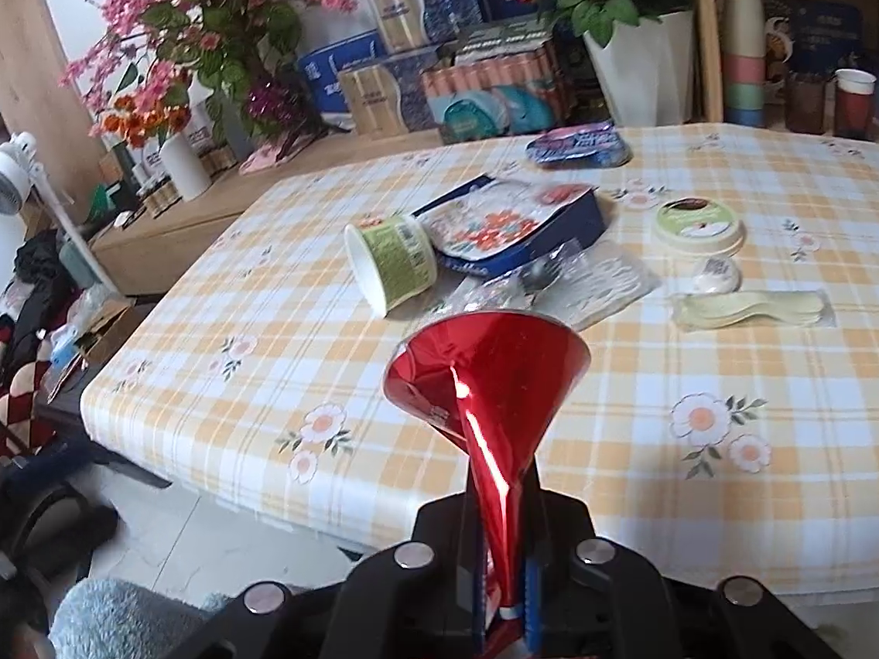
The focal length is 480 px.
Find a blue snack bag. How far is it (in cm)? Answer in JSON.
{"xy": [577, 146], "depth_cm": 54.7}
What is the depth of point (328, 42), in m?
0.972
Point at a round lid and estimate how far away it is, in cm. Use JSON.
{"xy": [697, 225], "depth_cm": 38.6}
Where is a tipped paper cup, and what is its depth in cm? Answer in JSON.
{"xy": [391, 258], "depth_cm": 37.3}
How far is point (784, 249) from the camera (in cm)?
36.7
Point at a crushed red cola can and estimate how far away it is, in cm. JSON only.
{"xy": [488, 382], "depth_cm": 9.2}
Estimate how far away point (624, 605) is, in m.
0.061
